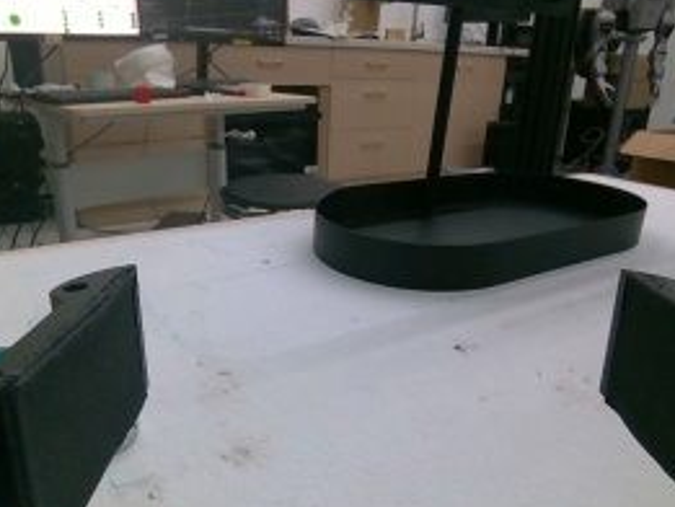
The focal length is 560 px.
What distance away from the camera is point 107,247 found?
1.292ft

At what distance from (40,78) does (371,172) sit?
1.898 metres

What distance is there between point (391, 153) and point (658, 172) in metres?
1.413

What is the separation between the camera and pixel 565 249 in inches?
15.21

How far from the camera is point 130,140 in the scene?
2.297 meters

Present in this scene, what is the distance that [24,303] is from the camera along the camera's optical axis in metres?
0.301

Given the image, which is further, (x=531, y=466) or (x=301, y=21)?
(x=301, y=21)

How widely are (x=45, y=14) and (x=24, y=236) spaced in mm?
1131

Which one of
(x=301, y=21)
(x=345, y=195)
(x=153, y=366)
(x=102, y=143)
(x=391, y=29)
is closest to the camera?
(x=153, y=366)

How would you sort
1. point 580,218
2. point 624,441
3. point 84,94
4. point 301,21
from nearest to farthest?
point 624,441, point 580,218, point 84,94, point 301,21

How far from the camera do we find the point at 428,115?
3308 millimetres

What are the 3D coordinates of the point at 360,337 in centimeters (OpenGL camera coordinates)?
(1.1, -4.2, -28.3)

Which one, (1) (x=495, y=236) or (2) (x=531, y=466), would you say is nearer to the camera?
(2) (x=531, y=466)

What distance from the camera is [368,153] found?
3136 mm

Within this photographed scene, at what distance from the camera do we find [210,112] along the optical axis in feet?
4.804

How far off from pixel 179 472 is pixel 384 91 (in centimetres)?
306.6

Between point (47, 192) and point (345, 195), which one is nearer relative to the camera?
point (345, 195)

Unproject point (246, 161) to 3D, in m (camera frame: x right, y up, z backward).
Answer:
(-0.444, 0.447, -2.741)

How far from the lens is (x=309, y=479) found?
18.5 centimetres

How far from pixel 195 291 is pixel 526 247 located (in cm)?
20.8

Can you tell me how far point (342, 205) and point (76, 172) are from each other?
4.920ft

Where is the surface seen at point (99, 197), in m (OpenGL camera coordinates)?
(-0.760, 0.177, -1.768)

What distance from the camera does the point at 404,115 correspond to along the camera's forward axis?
126.26 inches
